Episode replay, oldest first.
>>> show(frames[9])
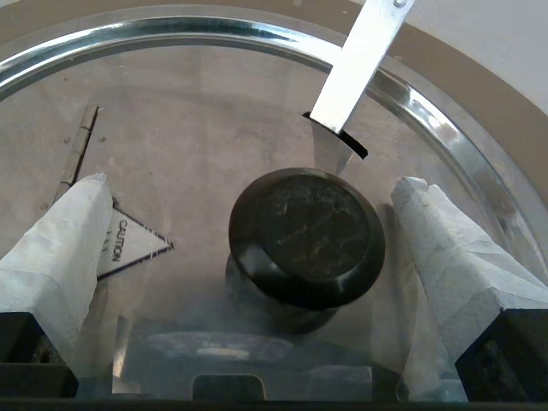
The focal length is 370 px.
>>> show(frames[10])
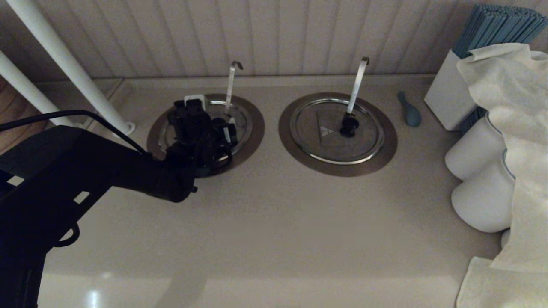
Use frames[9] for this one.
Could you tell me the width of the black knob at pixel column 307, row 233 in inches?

1.7

